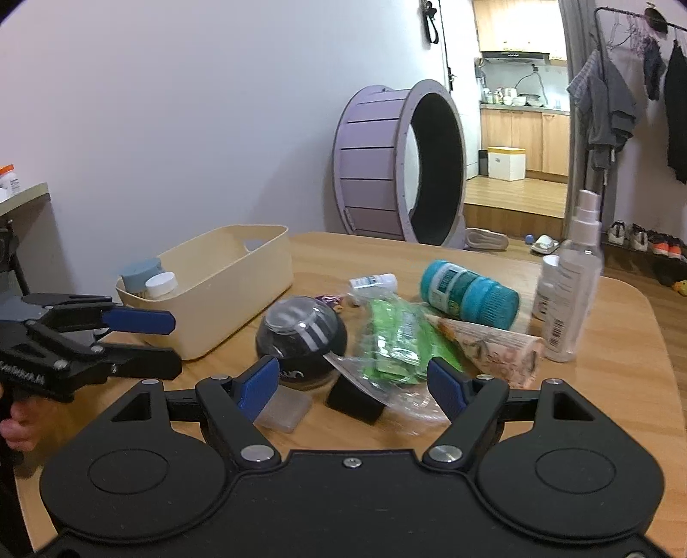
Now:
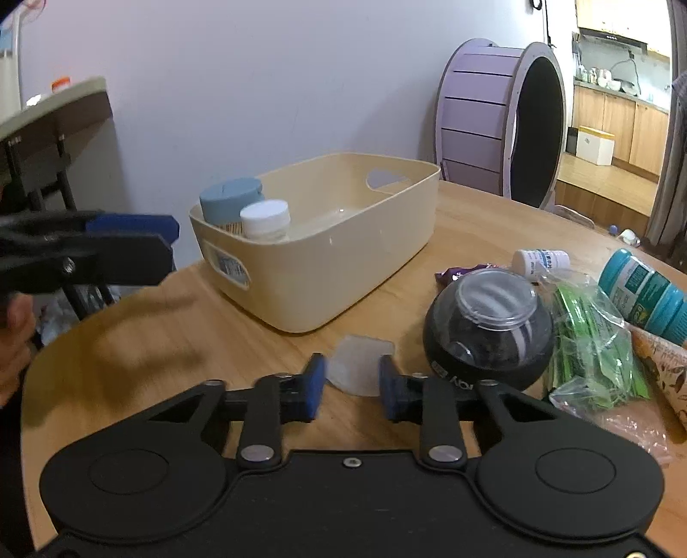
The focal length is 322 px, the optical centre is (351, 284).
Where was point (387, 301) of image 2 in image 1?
[253, 332]
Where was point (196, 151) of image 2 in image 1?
[123, 229]
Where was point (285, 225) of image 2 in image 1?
[173, 288]
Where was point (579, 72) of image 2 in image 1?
[484, 95]
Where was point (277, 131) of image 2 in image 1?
[190, 203]
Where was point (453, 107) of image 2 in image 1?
[348, 158]
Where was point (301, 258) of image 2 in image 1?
[180, 307]
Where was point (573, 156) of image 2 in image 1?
[486, 177]
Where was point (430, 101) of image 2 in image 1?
[329, 154]
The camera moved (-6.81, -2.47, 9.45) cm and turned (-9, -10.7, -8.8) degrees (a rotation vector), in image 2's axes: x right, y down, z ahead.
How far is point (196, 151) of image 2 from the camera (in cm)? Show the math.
In image 1: (123, 229)
Lens distortion: too large to triangulate
Depth ≈ 67.8 cm
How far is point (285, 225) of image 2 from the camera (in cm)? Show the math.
In image 1: (173, 288)
Lens distortion: too large to triangulate
Depth ≈ 19.8 cm
